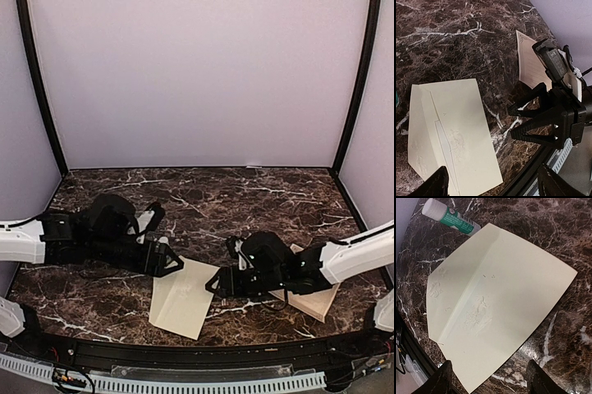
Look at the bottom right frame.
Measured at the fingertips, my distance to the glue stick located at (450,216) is 17.0 cm.
